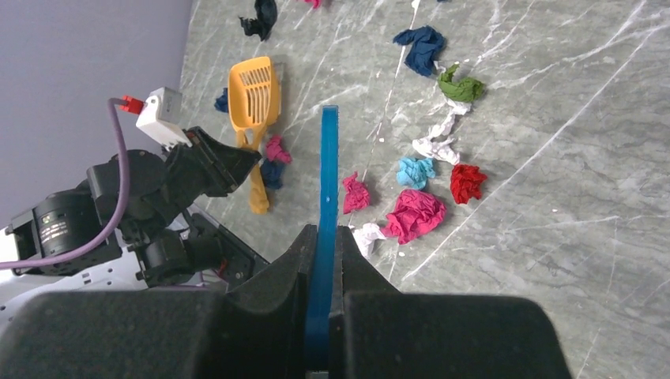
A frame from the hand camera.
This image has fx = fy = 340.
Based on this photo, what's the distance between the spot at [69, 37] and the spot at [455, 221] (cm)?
70.3 cm.

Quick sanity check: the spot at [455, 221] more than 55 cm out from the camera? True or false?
False.

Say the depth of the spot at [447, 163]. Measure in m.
0.381 m.

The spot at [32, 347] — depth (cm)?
3.1 cm.

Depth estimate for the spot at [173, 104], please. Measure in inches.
16.4 in.

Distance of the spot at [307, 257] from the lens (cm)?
10.3 cm.

